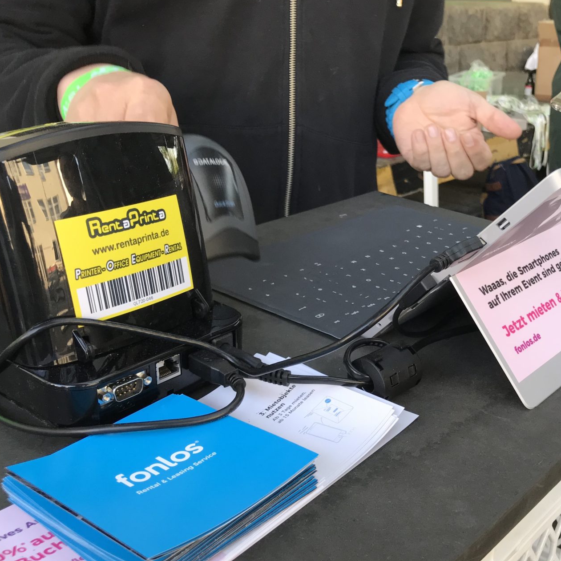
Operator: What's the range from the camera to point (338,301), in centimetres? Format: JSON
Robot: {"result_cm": 66.8}
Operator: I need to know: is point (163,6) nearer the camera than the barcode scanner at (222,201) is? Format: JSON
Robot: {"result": false}
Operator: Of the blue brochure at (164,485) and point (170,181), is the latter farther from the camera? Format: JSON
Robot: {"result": true}
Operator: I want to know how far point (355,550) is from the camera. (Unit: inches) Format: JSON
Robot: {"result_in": 18.2}
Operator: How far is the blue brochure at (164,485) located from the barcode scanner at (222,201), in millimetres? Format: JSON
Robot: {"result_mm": 307}
